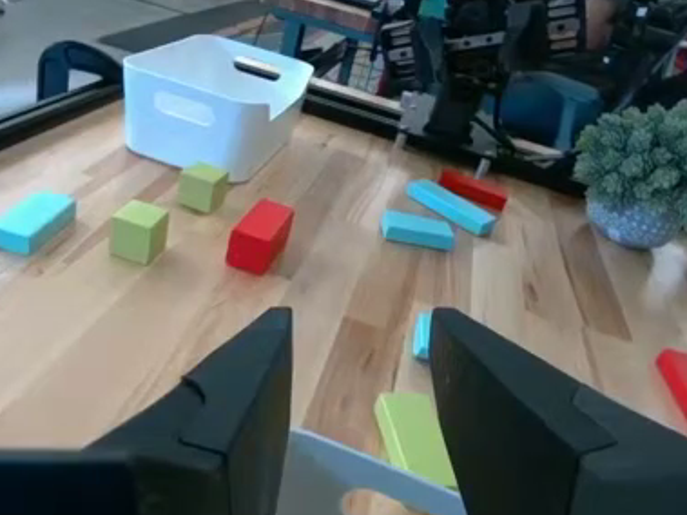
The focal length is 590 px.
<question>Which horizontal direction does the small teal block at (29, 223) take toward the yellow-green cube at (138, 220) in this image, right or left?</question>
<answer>Right.</answer>
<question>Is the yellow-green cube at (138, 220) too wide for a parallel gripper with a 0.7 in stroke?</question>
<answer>Yes.</answer>
